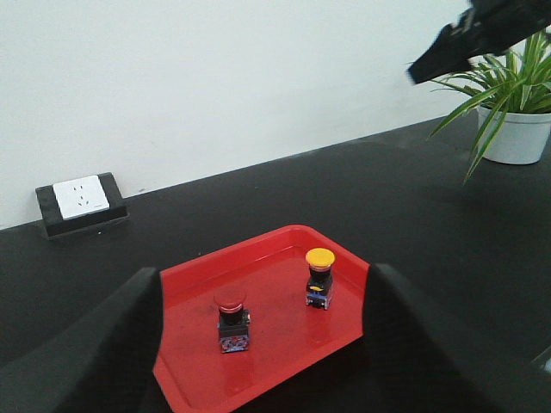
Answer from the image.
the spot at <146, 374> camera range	106 mm.
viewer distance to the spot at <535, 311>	577 mm.
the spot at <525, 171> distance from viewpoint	1005 mm.
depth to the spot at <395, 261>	690 mm.
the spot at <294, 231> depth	731 mm.
